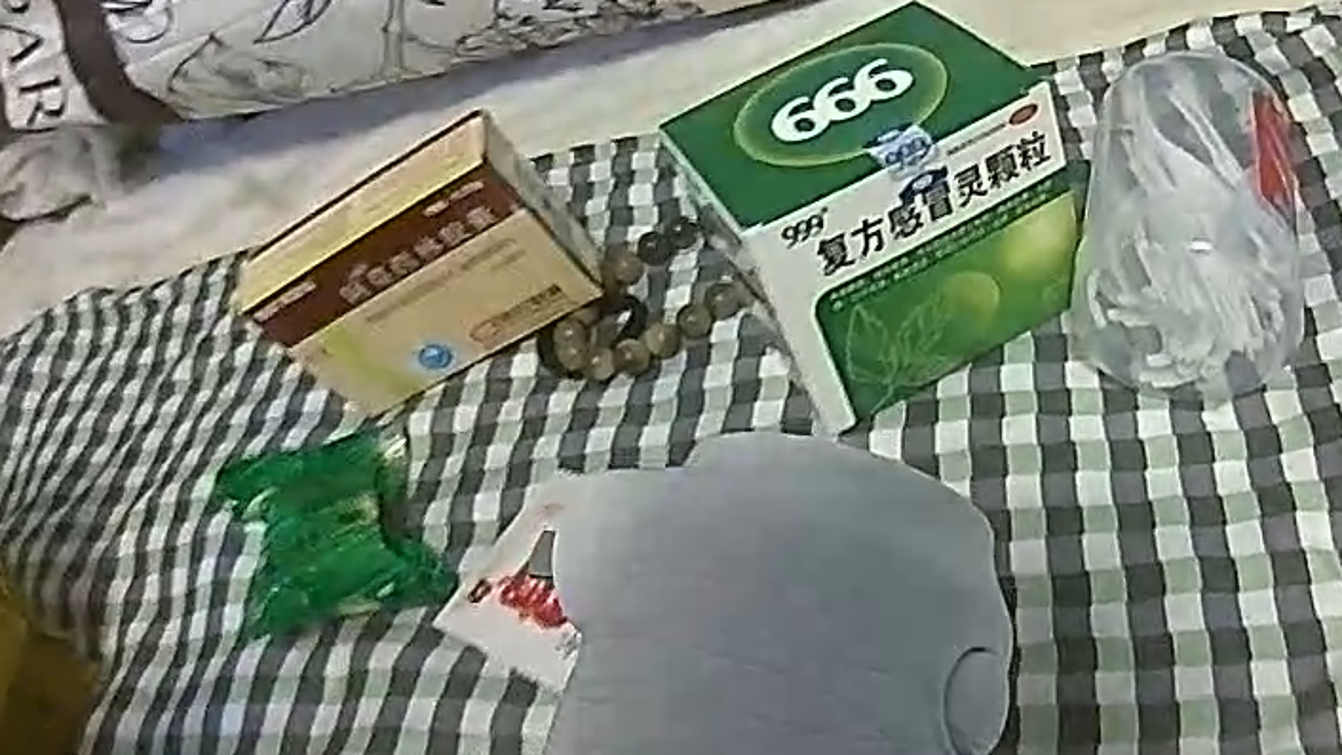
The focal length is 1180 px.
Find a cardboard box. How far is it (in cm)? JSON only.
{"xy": [888, 181], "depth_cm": 28.3}
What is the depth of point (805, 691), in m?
0.108
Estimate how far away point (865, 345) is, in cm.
31.5
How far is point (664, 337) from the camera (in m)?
0.379
